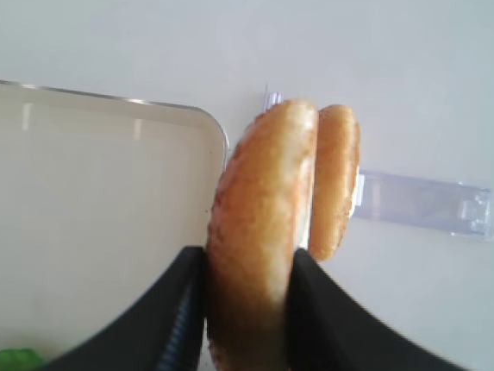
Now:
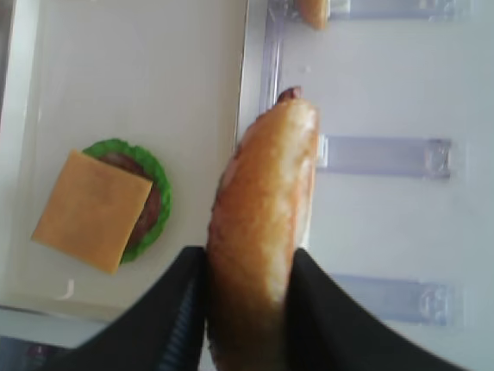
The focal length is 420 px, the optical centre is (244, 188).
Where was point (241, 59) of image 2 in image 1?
hidden
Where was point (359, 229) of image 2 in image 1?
out of view
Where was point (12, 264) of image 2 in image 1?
out of view
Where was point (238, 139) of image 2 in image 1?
hidden
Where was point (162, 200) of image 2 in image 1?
out of view
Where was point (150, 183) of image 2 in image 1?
out of view
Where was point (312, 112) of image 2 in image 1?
moved
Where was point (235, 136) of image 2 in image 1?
hidden
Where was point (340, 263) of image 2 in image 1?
out of view
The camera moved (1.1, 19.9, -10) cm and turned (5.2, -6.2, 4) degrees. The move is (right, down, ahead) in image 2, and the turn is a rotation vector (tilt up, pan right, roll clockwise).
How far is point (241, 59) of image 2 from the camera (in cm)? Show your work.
Same point in image 1: hidden, so can't triangulate
Depth by eye ≈ 40.1 cm
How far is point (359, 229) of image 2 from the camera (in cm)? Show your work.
Same point in image 1: out of view, so can't triangulate
Depth by eye ≈ 36.6 cm
